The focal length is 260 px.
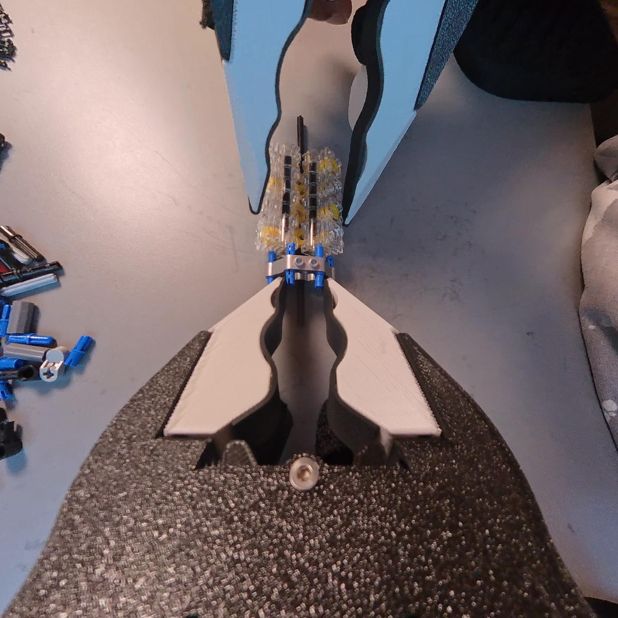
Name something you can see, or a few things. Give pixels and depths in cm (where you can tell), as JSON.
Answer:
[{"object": "grey table", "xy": [134, 167], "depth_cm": 16.0}, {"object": "grey fabric", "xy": [602, 301], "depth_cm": 18.1}, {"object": "clear engine-like block", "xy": [299, 197]}]

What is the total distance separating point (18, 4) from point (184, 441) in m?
0.30

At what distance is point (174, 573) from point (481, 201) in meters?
0.26

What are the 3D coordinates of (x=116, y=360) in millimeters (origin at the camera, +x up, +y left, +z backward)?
(-27, 102, -137)

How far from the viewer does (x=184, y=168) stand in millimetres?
167

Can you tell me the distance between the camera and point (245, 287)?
158 mm

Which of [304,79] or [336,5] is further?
[304,79]

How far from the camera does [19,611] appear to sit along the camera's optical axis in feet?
0.13

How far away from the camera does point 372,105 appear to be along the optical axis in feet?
0.40

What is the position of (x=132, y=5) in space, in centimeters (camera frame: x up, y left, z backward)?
(21.6, 12.5, -18.4)

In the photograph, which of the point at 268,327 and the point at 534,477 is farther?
the point at 534,477

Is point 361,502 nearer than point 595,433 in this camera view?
Yes

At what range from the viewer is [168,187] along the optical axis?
6.37 inches

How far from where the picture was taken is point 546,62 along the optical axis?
227 millimetres

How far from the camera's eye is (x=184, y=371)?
79mm

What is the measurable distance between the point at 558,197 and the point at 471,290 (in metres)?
0.13

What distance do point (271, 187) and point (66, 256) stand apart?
12.0 cm

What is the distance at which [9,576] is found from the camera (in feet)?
0.37
